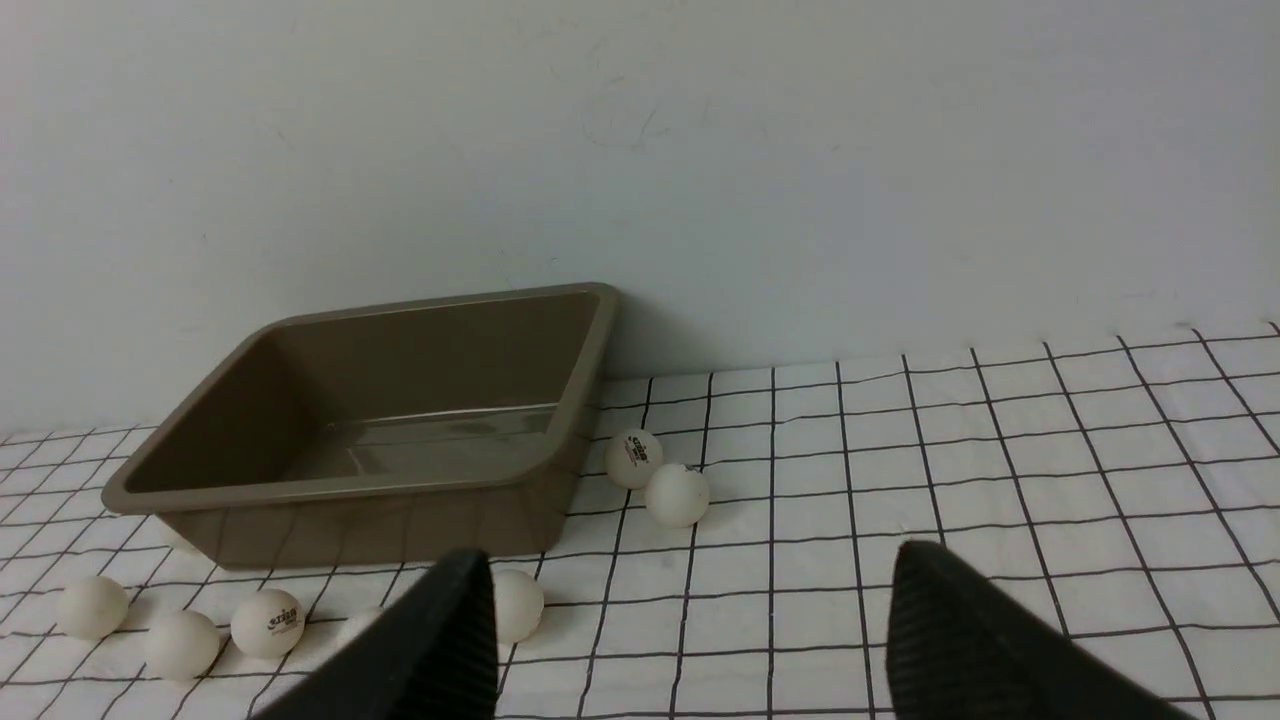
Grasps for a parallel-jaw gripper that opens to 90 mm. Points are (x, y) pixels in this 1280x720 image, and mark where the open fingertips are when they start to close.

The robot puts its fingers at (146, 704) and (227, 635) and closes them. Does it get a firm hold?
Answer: No

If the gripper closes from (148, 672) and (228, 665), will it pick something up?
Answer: Yes

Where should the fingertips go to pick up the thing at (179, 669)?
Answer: [[147, 686], [219, 669]]

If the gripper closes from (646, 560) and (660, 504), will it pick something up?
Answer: No

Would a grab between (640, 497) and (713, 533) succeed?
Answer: No

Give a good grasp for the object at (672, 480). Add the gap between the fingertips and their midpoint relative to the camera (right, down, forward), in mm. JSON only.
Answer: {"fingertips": [[663, 552], [712, 474]], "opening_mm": 71, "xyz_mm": [18, 83, 554]}

